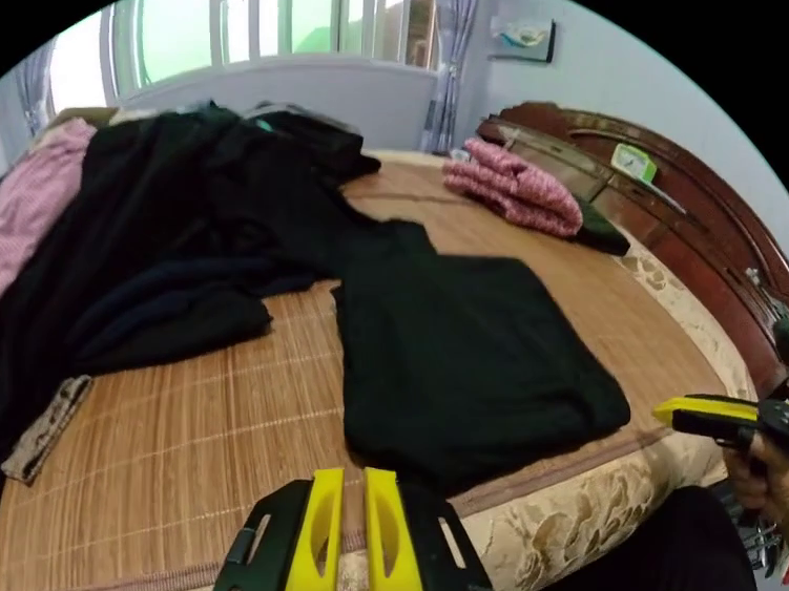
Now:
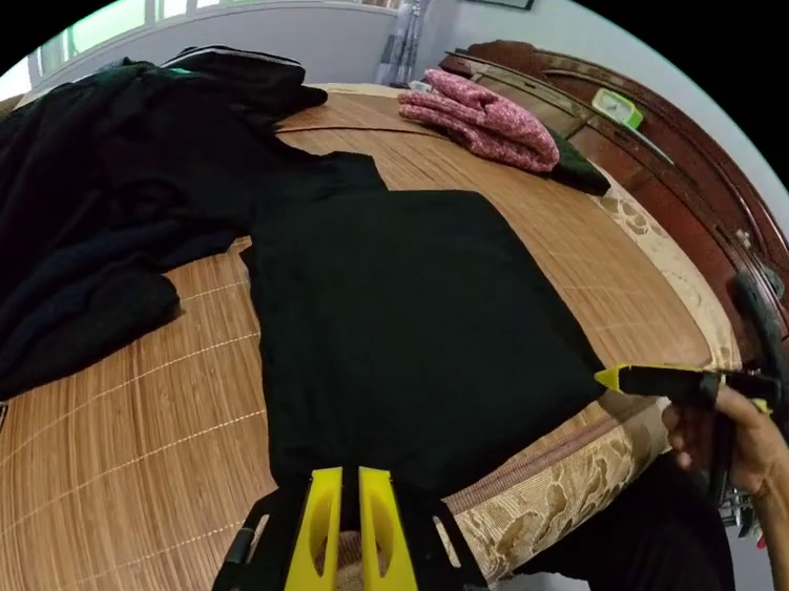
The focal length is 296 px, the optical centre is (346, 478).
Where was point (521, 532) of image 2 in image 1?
[553, 531]
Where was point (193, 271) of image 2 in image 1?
[281, 302]
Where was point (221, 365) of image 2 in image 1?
[305, 373]
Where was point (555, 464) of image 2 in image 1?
[581, 475]
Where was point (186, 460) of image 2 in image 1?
[271, 439]
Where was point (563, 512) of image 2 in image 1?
[590, 520]
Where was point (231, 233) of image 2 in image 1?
[313, 277]
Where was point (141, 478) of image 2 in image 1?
[227, 449]
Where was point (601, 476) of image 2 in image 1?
[623, 491]
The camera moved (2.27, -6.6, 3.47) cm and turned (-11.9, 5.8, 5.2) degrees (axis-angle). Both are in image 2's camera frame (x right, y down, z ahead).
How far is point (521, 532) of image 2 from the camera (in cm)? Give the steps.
In image 1: (553, 531)
Lens distortion: too large to triangulate
Depth by eye ~ 22.7 cm
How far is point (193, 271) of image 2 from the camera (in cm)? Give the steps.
In image 1: (281, 302)
Lens distortion: too large to triangulate
Depth by eye ~ 24.9 cm
